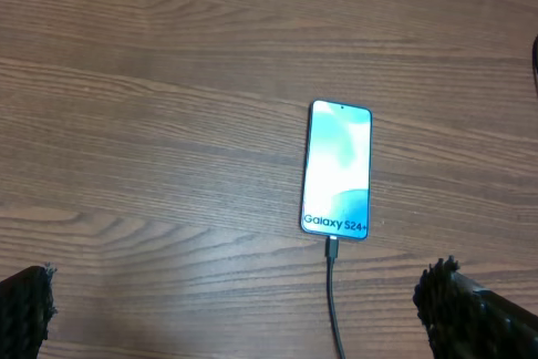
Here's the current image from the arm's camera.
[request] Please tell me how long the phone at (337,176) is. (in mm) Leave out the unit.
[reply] 157
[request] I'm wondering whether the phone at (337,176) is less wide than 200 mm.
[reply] yep
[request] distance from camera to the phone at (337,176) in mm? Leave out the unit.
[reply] 409
